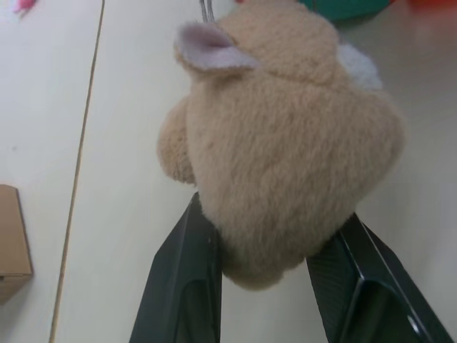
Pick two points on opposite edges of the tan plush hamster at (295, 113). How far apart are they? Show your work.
Real size ≈ 6.0 cm
Edges: (182, 182), (374, 66)
Size in pixels = √((374 − 182)² + (182 − 66)²) = 224 px
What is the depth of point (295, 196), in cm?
6.0
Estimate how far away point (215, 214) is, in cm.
6.6
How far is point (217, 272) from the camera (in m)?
0.06
